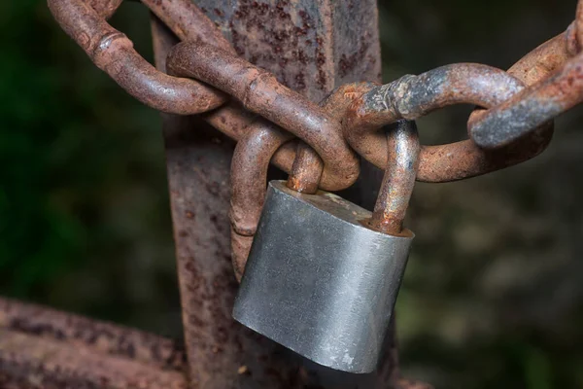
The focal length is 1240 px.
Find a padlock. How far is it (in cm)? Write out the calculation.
Location: (330, 265)
Edges: (286, 345), (412, 123)
Size in pixels = sqrt((412 - 286)^2 + (345 - 123)^2) = 255 px
Actual size: about 7.0 cm
Distance from the camera = focal length * actual size / size in pixels = 1240 * 7.0 / 255 = 34.0 cm
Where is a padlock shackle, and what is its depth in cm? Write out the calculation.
Location: (397, 178)
Edges: (387, 232), (408, 121)
Size in pixels = sqrt((408 - 387)^2 + (232 - 121)^2) = 113 px
Actual size: about 3.0 cm
Distance from the camera = focal length * actual size / size in pixels = 1240 * 3.0 / 113 = 32.9 cm
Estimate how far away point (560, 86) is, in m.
0.28
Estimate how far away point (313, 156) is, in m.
0.35
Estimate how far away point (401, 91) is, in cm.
31.1
